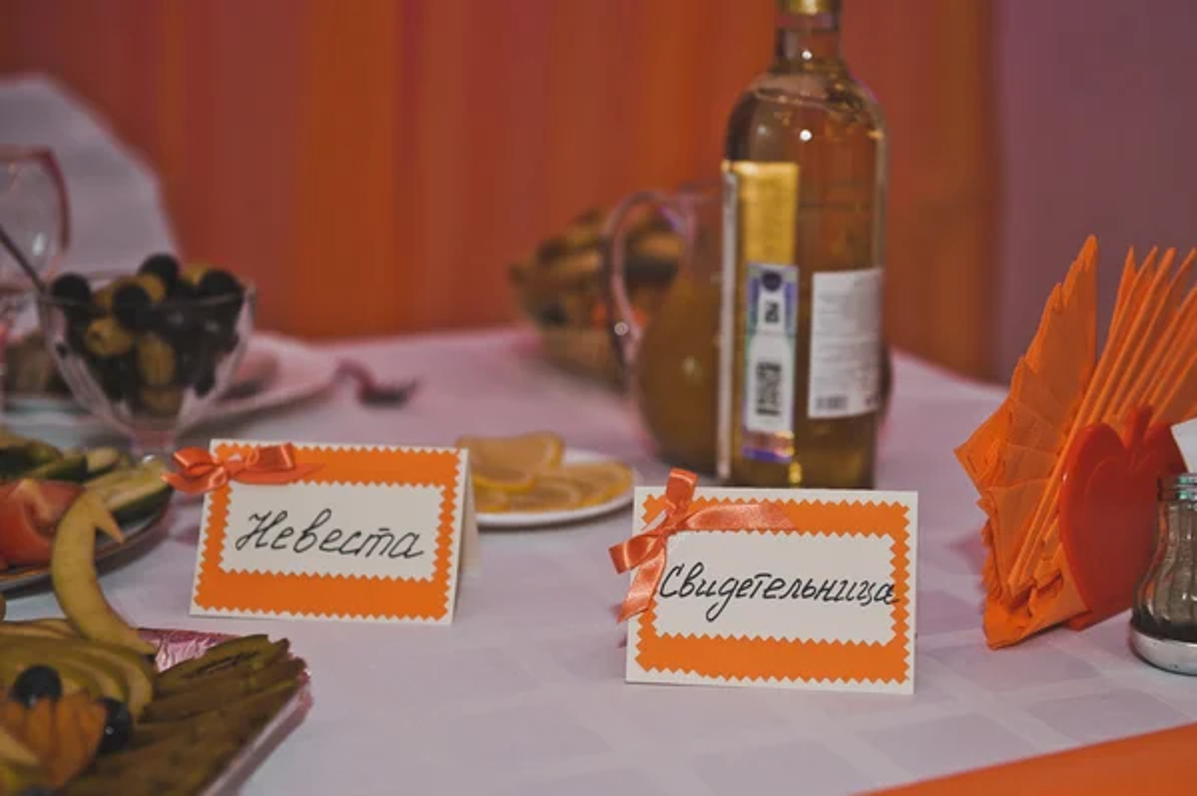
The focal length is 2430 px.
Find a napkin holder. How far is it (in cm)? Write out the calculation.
Location: (1114, 511)
Opposite edges: (1090, 625), (1136, 409)
Apparent span = √((1136 - 1090)² + (625 - 409)²) = 221 px
True span ≈ 9.0 cm
Depth = focal length · true span / apparent span = 2430 · 9.0 / 221 = 99.0 cm
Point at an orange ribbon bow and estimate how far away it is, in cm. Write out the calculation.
Location: (679, 521)
Opposite edges: (617, 571), (767, 503)
Apparent span = √((767 - 617)² + (571 - 503)²) = 165 px
True span ≈ 6.4 cm
Depth = focal length · true span / apparent span = 2430 · 6.4 / 165 = 94.3 cm
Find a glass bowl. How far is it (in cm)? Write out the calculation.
Location: (146, 356)
Opposite edges: (48, 348), (240, 362)
Apparent span = √((240 - 48)² + (362 - 348)²) = 193 px
True span ≈ 8.9 cm
Depth = focal length · true span / apparent span = 2430 · 8.9 / 193 = 112.1 cm
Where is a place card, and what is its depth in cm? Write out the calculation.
Location: (771, 587)
Opposite edges: (615, 563), (914, 595)
Apparent span = √((914 - 615)² + (595 - 563)²) = 301 px
True span ≈ 11.7 cm
Depth = focal length · true span / apparent span = 2430 · 11.7 / 301 = 94.5 cm
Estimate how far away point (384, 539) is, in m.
1.011
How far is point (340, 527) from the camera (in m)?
1.015
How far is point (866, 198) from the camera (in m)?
1.098
